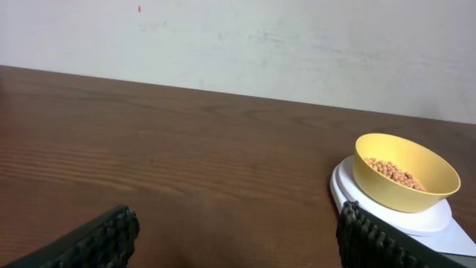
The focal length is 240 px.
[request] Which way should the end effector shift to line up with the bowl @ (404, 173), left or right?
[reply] right
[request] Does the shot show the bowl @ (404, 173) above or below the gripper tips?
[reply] above
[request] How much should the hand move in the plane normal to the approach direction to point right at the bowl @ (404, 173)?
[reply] right 23.4 centimetres, down 12.6 centimetres
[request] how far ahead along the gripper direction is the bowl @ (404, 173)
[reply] 21.2 centimetres
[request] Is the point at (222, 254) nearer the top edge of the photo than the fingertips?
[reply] no
